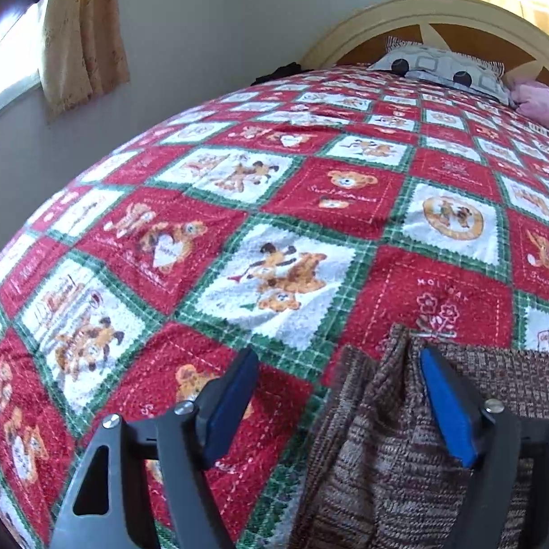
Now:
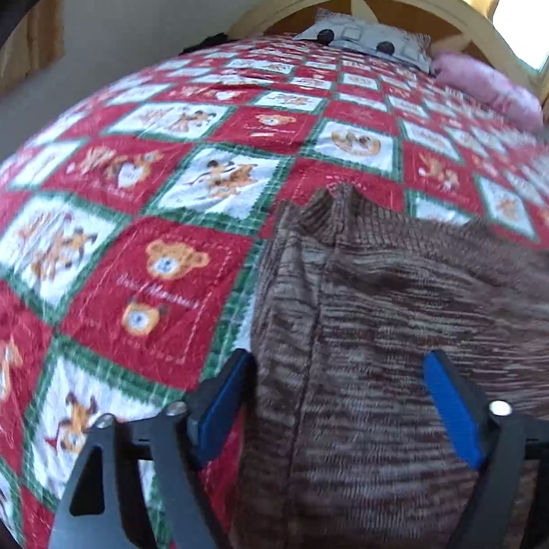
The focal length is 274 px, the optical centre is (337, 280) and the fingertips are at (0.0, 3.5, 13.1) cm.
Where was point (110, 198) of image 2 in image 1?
[142, 282]
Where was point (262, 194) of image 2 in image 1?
[329, 310]
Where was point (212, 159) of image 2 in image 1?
[267, 241]
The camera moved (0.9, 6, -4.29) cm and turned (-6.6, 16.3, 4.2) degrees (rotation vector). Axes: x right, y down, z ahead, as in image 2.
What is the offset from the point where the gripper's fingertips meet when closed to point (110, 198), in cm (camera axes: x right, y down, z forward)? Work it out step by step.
In image 1: (142, 282)
Lens distortion: too large to triangulate
Depth ≈ 14.5 cm
Right of the camera ≈ -16.9 cm
Down from the camera ≈ -6.2 cm
From the fingertips = (right, down, depth) − fingertips = (-16.9, -6.2, 14.5) − (0.0, 3.5, 13.1) = (-16.9, -9.7, 1.4) cm
Would closing now pinch that exact spot? no
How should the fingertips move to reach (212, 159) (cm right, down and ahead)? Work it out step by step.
In image 1: (267, 241)
Lens distortion: too large to triangulate
Depth ≈ 19.0 cm
Right of the camera ≈ -10.1 cm
Down from the camera ≈ -9.9 cm
From the fingertips = (right, down, depth) − fingertips = (-10.1, -9.9, 19.0) − (0.0, 3.5, 13.1) = (-10.1, -13.4, 5.9) cm
Would closing now pinch that exact spot? no
